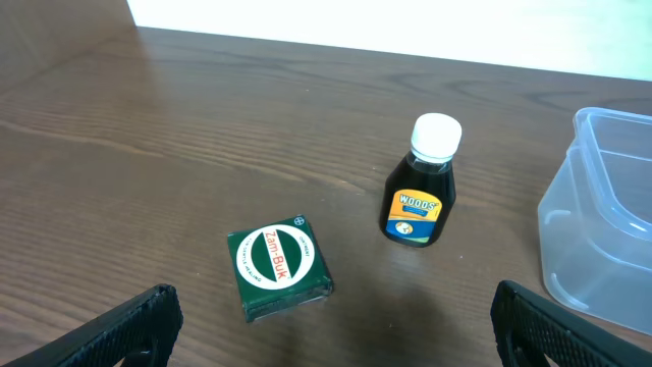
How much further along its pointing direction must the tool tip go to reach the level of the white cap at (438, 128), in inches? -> about 5.4 in
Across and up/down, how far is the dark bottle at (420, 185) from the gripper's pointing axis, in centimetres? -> 6.6 cm right / 3.2 cm down
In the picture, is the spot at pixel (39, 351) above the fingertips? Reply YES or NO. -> NO
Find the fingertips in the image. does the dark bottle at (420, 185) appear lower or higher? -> higher
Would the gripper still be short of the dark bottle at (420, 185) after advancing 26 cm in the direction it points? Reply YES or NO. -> NO
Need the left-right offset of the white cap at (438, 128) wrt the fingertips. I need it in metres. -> 0.072 m right
